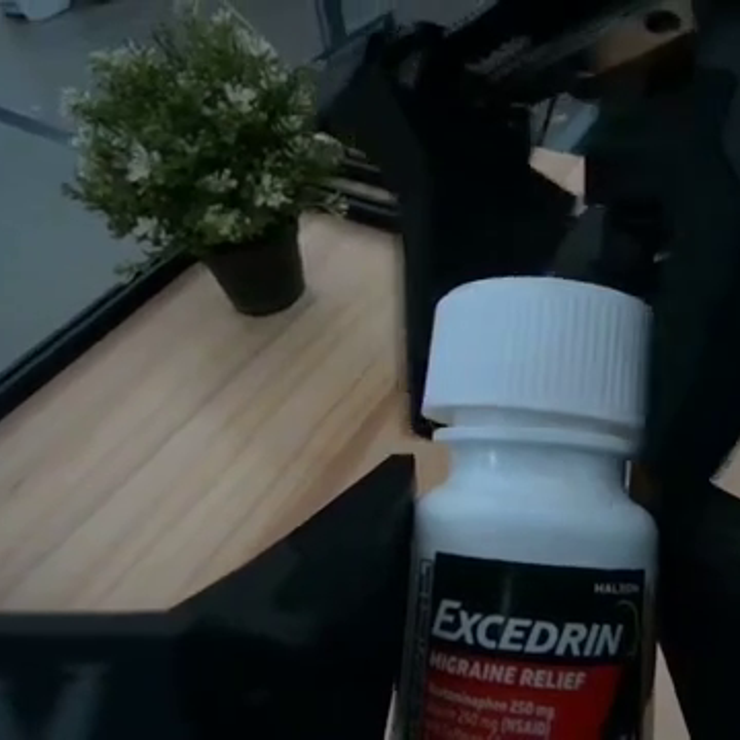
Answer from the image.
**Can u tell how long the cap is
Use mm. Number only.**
30

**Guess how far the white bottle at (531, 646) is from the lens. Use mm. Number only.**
78

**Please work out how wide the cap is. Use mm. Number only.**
19

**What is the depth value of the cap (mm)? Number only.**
88

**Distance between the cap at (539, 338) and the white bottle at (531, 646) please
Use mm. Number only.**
38

